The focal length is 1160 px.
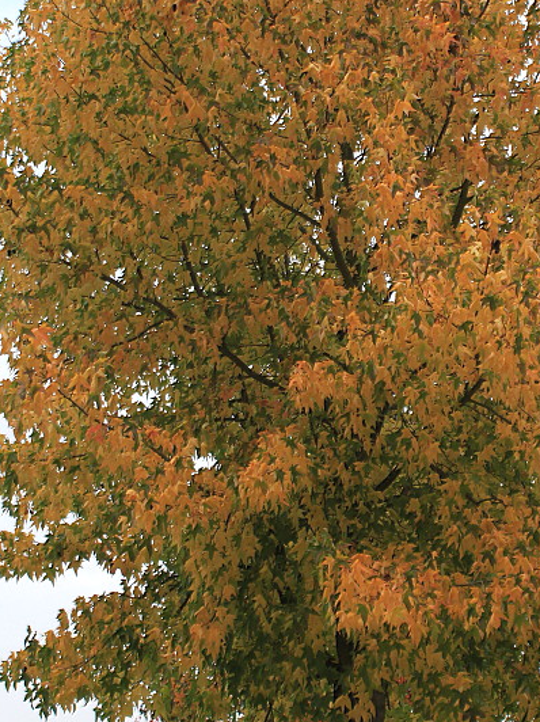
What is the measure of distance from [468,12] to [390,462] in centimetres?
415

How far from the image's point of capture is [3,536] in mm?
10004

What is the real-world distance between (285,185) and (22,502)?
11.7 ft

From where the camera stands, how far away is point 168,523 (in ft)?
27.4

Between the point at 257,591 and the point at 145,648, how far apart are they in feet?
4.04

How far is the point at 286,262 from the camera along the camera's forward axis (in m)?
10.8

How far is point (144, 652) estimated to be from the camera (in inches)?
383

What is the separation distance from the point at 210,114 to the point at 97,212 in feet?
4.38

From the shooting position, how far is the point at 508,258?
25.9 feet

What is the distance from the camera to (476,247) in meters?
7.80

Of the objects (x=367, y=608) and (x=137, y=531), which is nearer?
(x=367, y=608)

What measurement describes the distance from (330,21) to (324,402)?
364 cm

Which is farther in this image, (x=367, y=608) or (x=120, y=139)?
(x=120, y=139)

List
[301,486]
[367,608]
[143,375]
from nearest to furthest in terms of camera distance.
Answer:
[367,608] → [301,486] → [143,375]

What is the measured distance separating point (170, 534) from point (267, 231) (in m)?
2.87

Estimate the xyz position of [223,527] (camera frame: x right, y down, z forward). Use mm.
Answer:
(-336, 1204, 8569)

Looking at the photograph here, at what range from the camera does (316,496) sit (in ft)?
31.4

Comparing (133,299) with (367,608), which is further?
(133,299)

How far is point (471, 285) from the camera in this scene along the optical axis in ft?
24.8

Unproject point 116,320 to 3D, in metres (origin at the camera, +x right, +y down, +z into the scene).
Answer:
(-1.36, -0.36, 10.37)

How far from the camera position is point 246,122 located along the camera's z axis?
10.1 meters

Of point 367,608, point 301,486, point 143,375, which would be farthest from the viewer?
point 143,375

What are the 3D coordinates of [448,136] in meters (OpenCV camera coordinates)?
(1.60, -2.01, 10.24)
